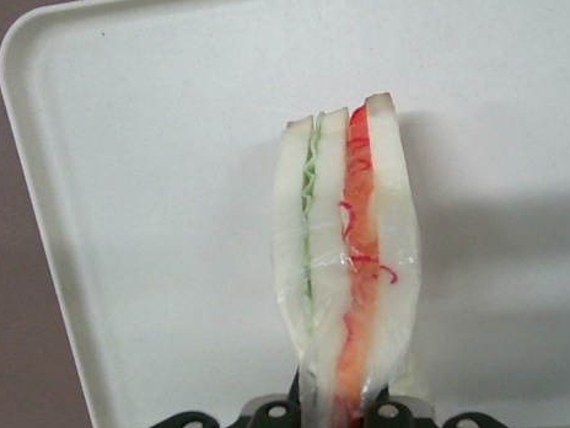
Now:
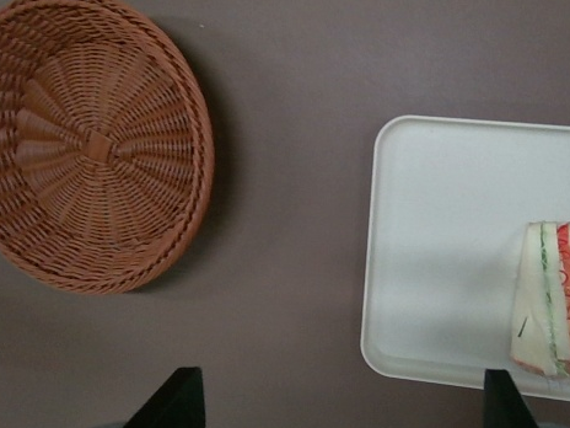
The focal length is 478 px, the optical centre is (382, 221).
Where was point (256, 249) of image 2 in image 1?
out of view
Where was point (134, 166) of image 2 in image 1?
out of view
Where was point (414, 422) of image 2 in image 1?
out of view
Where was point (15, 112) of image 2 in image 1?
out of view
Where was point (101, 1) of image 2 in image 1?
out of view
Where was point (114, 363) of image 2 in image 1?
out of view
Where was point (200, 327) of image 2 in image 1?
out of view
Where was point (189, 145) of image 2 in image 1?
out of view
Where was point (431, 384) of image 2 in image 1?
out of view
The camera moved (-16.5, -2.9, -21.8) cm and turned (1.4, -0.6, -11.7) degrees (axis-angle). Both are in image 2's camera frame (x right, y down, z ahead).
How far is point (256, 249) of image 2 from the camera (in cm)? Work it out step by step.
Same point in image 1: out of view, so can't triangulate
Estimated depth ≈ 50.6 cm
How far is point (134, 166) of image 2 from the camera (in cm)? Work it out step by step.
Same point in image 1: out of view, so can't triangulate
Estimated depth ≈ 49.4 cm
